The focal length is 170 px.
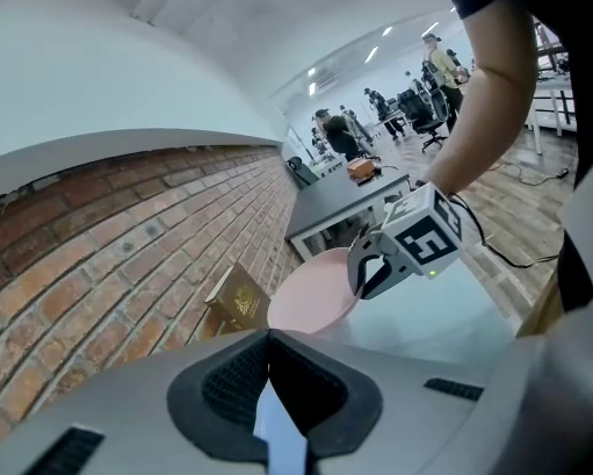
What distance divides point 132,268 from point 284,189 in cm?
152.4

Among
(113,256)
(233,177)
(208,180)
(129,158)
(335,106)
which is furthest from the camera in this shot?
(335,106)

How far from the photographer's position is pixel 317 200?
1.424 meters

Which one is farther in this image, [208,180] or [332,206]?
[332,206]

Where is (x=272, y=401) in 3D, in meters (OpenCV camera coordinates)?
(-0.038, 0.342, 0.281)

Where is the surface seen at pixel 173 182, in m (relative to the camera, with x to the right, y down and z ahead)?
(-0.421, -0.196, 0.505)

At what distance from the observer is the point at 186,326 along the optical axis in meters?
0.346

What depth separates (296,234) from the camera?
1135 millimetres

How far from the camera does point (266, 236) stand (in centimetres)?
93.5

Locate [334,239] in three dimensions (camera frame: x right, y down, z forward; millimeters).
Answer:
(520, 30, 2389)

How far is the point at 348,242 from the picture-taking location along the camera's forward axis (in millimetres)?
2170

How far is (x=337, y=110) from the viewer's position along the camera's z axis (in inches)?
152.36

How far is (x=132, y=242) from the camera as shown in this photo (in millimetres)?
311

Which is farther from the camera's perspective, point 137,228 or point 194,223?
point 194,223

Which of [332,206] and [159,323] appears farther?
[332,206]

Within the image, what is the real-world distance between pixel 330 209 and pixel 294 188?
1059mm

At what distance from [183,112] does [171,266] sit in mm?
565

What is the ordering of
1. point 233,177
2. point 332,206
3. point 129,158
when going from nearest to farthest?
point 129,158
point 233,177
point 332,206

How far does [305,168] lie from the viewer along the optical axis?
2354 mm

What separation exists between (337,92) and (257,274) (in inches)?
194.32

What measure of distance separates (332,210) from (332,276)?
76.3 centimetres

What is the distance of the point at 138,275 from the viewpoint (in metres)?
0.295

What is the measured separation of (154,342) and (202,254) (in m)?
0.291
